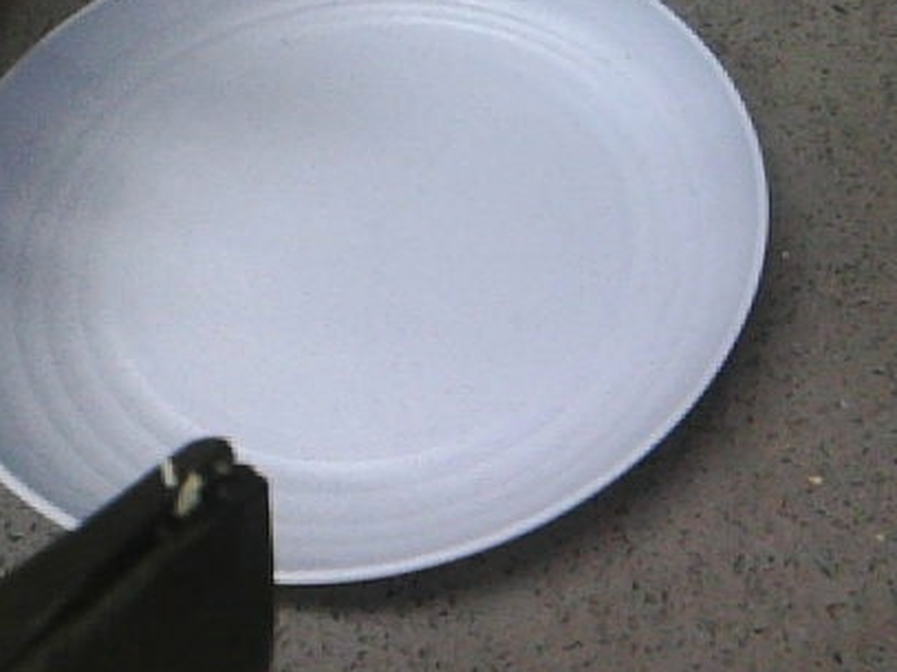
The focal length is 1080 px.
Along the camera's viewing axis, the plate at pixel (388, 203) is 13.1 inches out.
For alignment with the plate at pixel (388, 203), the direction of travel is left.
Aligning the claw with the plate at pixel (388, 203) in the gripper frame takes 2.6 inches to the left and 1.7 inches down.
